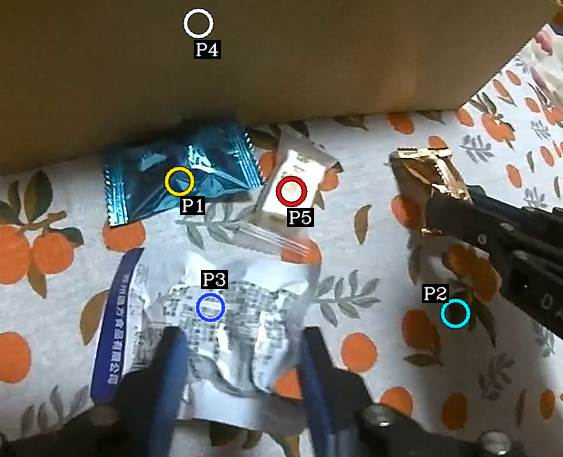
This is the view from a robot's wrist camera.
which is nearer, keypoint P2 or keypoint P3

keypoint P3

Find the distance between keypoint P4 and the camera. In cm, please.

12.0

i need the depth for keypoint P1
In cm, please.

17.0

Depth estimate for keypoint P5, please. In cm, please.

18.1

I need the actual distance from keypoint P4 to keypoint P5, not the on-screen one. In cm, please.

8.7

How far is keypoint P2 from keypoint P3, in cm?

14.7

